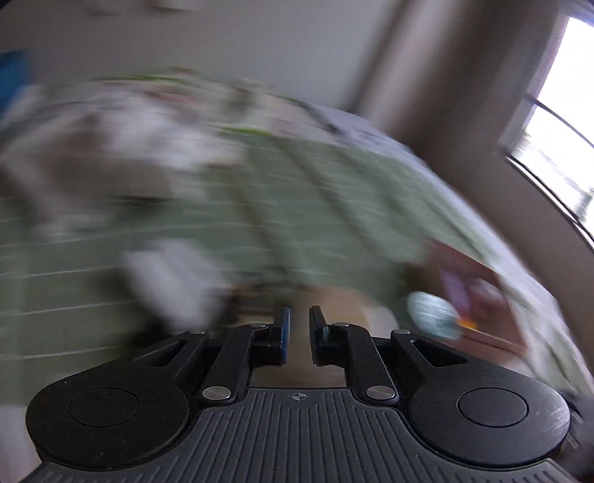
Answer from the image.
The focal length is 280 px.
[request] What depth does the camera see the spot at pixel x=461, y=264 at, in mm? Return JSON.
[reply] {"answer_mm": 460}
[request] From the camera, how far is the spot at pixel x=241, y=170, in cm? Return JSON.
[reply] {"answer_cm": 48.5}
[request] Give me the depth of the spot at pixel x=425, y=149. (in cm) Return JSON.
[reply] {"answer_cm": 179.4}
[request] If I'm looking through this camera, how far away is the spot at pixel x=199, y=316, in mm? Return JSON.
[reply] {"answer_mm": 256}
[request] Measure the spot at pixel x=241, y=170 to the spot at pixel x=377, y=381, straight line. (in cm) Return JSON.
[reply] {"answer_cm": 47.4}
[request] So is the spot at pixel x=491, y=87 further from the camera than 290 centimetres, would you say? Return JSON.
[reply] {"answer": false}
